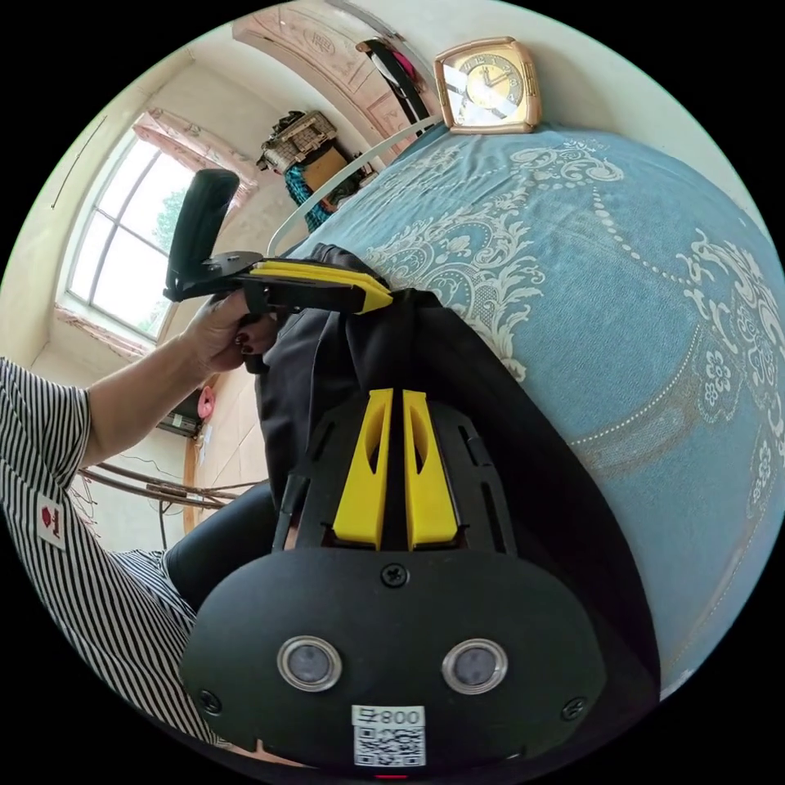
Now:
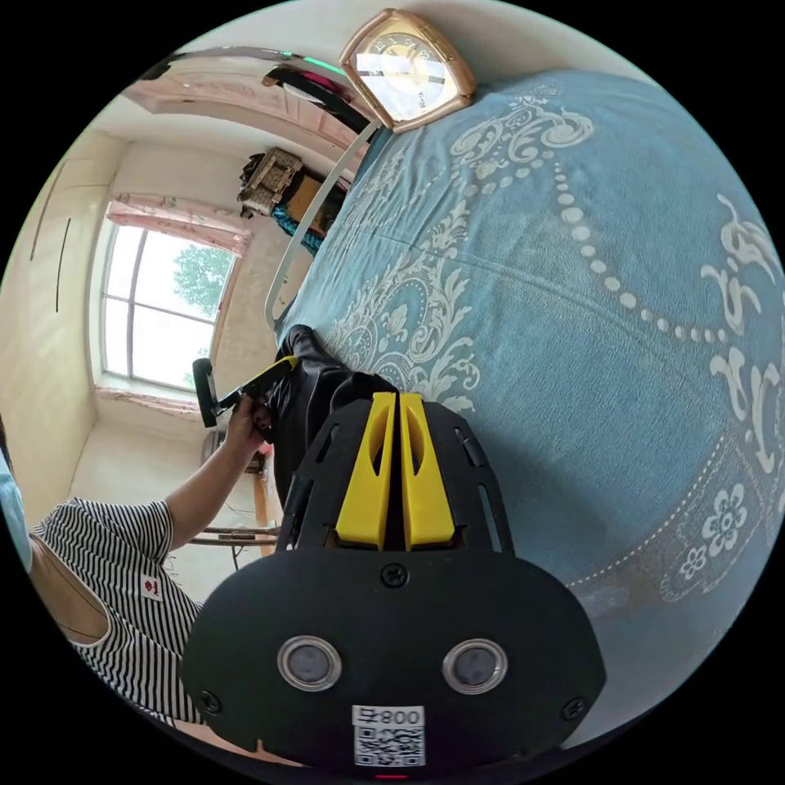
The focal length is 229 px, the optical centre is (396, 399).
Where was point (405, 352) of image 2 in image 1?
[469, 262]
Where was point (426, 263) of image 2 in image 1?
[489, 215]
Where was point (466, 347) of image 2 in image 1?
[531, 261]
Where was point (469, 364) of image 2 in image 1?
[535, 270]
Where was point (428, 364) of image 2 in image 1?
[496, 269]
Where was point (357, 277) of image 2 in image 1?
[405, 219]
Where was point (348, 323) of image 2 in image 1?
[392, 247]
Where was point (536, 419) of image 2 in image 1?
[590, 300]
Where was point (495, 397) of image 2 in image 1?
[559, 288]
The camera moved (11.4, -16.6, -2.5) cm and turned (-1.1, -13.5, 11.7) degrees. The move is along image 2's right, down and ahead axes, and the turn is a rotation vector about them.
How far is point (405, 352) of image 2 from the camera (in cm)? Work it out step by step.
Match in image 1: (469, 262)
Lens distortion: too large to triangulate
Depth ~ 27.8 cm
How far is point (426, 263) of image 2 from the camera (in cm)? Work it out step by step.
Match in image 1: (489, 215)
Lens distortion: too large to triangulate
Depth ~ 27.6 cm
